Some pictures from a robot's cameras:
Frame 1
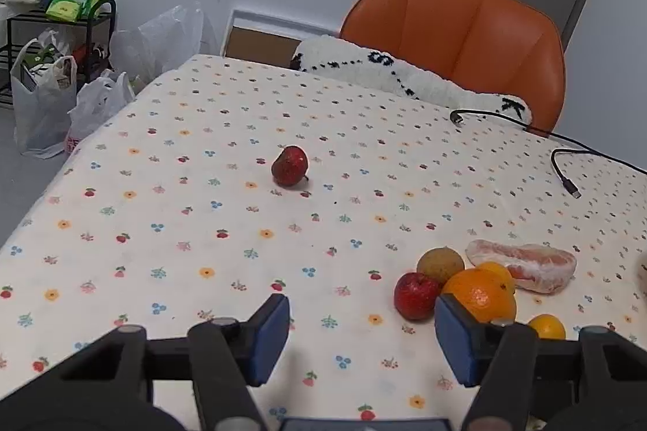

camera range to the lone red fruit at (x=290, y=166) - 0.275 m
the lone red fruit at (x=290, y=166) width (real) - 0.024 m
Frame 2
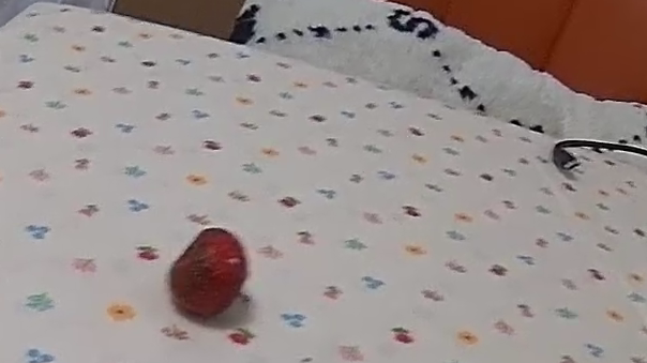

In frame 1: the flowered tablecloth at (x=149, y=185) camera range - 0.243 m
